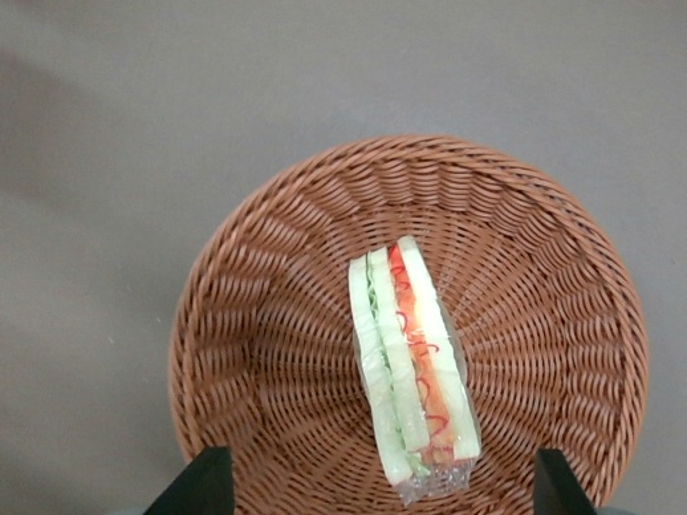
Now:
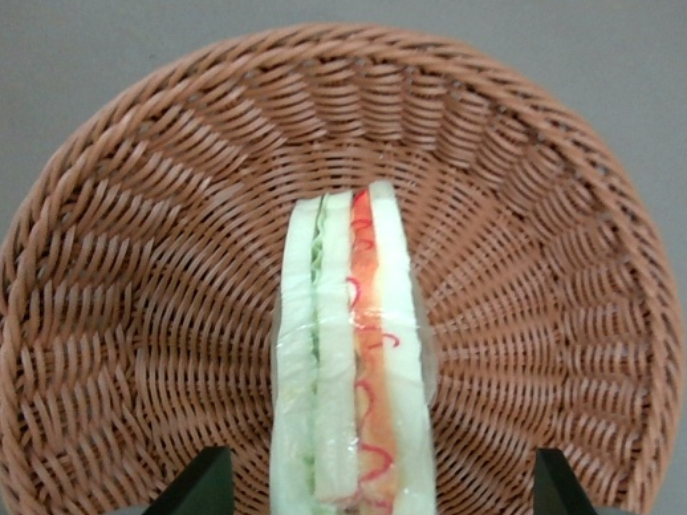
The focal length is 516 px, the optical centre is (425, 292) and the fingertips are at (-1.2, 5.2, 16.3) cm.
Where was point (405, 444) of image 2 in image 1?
[453, 410]
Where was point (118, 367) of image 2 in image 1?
[249, 398]
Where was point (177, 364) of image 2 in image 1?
[288, 389]
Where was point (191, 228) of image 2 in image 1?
[280, 293]
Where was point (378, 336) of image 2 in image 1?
[425, 347]
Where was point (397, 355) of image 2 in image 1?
[439, 357]
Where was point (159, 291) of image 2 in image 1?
[266, 341]
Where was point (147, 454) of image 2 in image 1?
[280, 455]
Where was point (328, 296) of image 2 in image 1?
[387, 327]
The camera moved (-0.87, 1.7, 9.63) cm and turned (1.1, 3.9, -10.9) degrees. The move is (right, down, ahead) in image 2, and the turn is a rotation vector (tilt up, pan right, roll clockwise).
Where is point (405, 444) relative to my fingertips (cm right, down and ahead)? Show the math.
Same point in image 1: (453, 410)
Lens distortion: small
With the camera's turn undone = (453, 410) rotated by (-1.1, -3.9, 10.9) degrees = (394, 420)
Parallax in y = 420 - 444 = -24 px
Pixels from centre = 420 - 292 = 128 px
Depth = (focal length * move down - pixels from centre * move ahead) / parallax = (516 * 1.7 - 128 * 9.63) / (-24) = (877.2 - 1232.64) / (-24) = -355.44 / (-24) = 14.8 cm
Right of the camera = (x - centre x) * depth / focal length = (405 - 425) * 14.8 / 516 = -0.6 cm
Down from the camera = (y - centre y) * depth / focal length = (444 - 292) * 14.8 / 516 = 4.4 cm
From the fingertips = (right, down, depth) - fingertips = (-0.6, 4.4, 14.8) - (-1.2, 5.2, 16.3) = (0.6, -0.8, -1.5) cm
Between the fingers? maybe
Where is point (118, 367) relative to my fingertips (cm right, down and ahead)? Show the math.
Same point in image 1: (249, 398)
Lens distortion: small
With the camera's turn undone = (249, 398) rotated by (-1.1, -3.9, 10.9) degrees = (190, 372)
Parallax in x = 190 - 118 = 72 px
Pixels from centre = 190 - 425 = -235 px
Depth = (focal length * move right - pixels from centre * move ahead) / parallax = (516 * (-0.87) - (-235) * 9.63) / 72 = (-448.92 - (-2263.05)) / 72 = 1814.13 / 72 = 25.2 cm
Right of the camera: about -15.2 cm
Down from the camera: about 3.7 cm
From the fingertips = (right, down, depth) - fingertips = (-15.2, 3.7, 25.2) - (-1.2, 5.2, 16.3) = (-14.0, -1.5, 8.9) cm
Between the fingers? no
